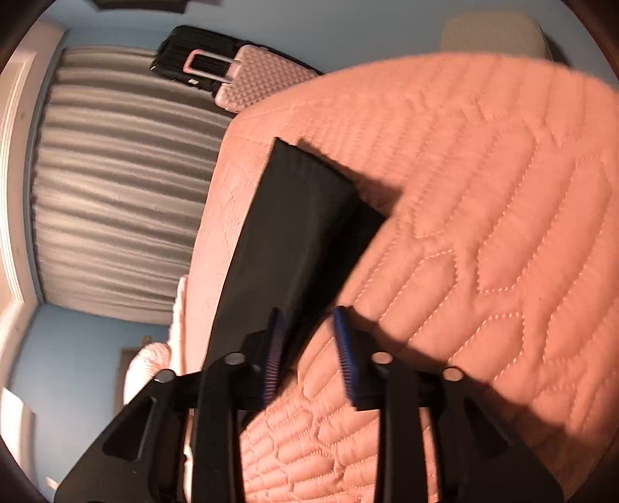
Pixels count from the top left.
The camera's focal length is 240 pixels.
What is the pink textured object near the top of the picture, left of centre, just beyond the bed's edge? A suitcase
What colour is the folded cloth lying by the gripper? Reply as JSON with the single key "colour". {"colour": "black"}
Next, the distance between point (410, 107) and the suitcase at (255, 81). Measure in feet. It comes to 4.7 feet.
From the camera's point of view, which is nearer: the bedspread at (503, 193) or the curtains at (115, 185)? It's the bedspread.
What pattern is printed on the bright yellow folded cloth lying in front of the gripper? The cloth is black and plain.
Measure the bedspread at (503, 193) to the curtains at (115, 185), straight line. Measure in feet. Roughly 6.9 feet.
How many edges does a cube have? A cube has twelve edges.
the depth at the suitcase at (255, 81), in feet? Around 3.7 feet.
